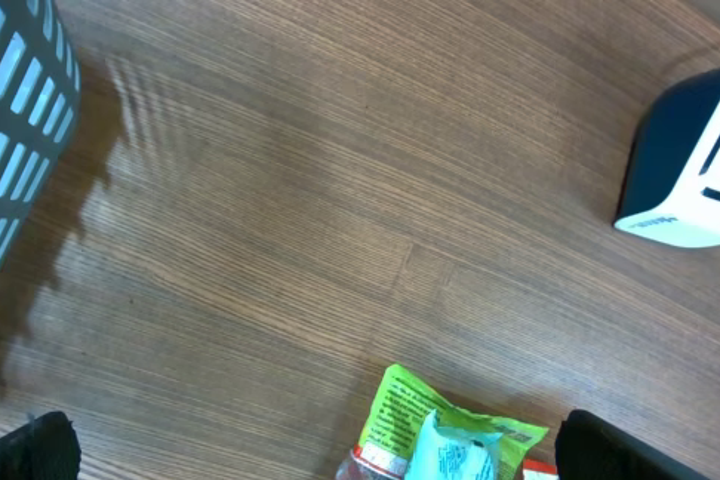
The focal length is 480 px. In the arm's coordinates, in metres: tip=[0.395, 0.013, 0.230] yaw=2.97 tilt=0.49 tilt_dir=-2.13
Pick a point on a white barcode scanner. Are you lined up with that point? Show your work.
White barcode scanner: pixel (708, 178)
Spot straight below the gripper: (250, 313)
Gap right in the picture ≈ 0.302 m
Gap up in the picture ≈ 0.094 m
Picture right, in the arm's axes = (cos(yaw), sin(yaw)) = (cos(2.97), sin(2.97)) = (-0.985, 0.171)
Picture up, in the arm's axes = (-sin(yaw), cos(yaw)) = (-0.171, -0.985)
Move = gap right · picture right + gap up · picture up = 0.302 · (-0.985, 0.171) + 0.094 · (-0.171, -0.985) = (-0.314, -0.041) m
Target = tip + move = (0.395, 0.013) + (-0.314, -0.041) = (0.081, -0.028) m
Length of the move = √((-0.314)² + (-0.041)²) = 0.317 m
Lined up (within 0.02 m)? 0.317 ≥ 0.02, so no
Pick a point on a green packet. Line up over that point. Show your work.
Green packet: pixel (405, 399)
Spot straight below the gripper: (250, 313)
Gap right in the picture ≈ 0.106 m
Gap up in the picture ≈ -0.060 m
Picture right, in the arm's axes = (cos(yaw), sin(yaw)) = (cos(2.97), sin(2.97)) = (-0.985, 0.171)
Picture up, in the arm's axes = (-sin(yaw), cos(yaw)) = (-0.171, -0.985)
Move = gap right · picture right + gap up · picture up = 0.106 · (-0.985, 0.171) + (-0.060) · (-0.171, -0.985) = (-0.094, 0.077) m
Target = tip + move = (0.395, 0.013) + (-0.094, 0.077) = (0.301, 0.090) m
Length of the move = √((-0.094)² + 0.077²) = 0.122 m
Lined up to begin with (within 0.02 m)? 0.122 ≥ 0.02, so no
